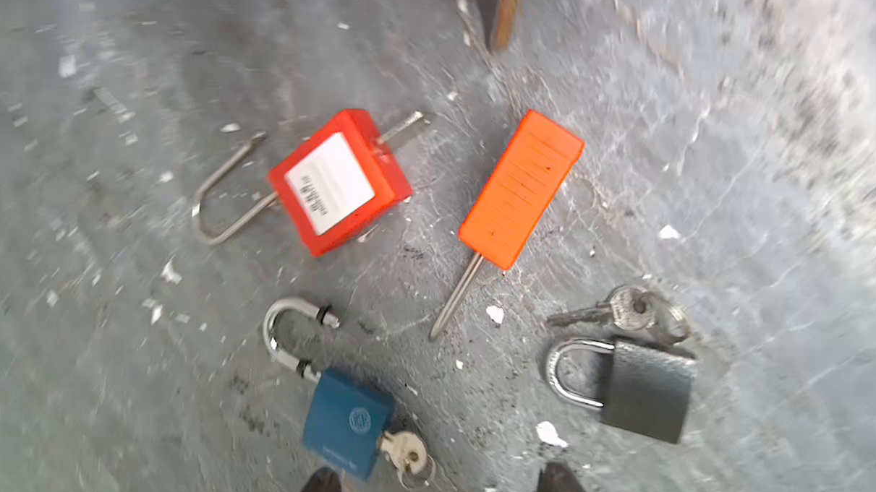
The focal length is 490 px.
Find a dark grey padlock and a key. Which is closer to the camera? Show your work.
Dark grey padlock: at (644, 395), depth ~ 17.5 cm
Key: at (537, 160), depth ~ 14.9 cm
Compare the depths: 14.9 < 17.5
Answer: key
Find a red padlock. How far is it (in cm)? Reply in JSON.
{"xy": [340, 181], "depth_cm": 18.9}
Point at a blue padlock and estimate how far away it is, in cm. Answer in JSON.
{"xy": [349, 410], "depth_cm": 21.2}
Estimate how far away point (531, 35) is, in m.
0.180
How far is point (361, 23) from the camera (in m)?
0.198
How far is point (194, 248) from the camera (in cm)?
24.2
